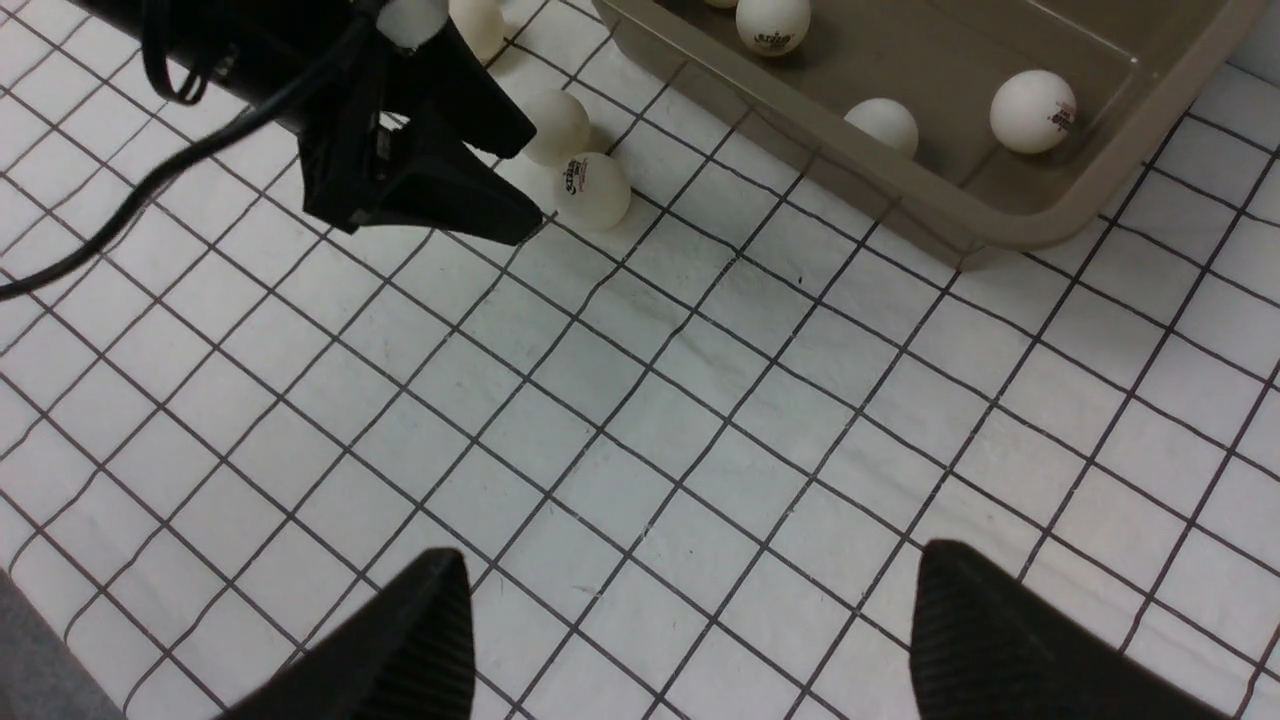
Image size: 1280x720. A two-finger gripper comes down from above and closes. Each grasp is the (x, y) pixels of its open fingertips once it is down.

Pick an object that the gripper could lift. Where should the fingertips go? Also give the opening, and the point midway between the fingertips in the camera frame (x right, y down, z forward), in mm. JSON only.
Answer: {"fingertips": [[967, 109], [1081, 151]], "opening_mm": 60, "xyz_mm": [188, -127, 470]}

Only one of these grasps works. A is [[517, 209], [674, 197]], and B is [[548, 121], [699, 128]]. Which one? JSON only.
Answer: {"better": "A", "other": "misses"}

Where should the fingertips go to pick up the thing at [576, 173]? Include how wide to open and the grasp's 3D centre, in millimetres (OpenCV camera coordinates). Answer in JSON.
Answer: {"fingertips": [[539, 220], [651, 191]], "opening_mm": 60, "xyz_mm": [-34, -89, 473]}

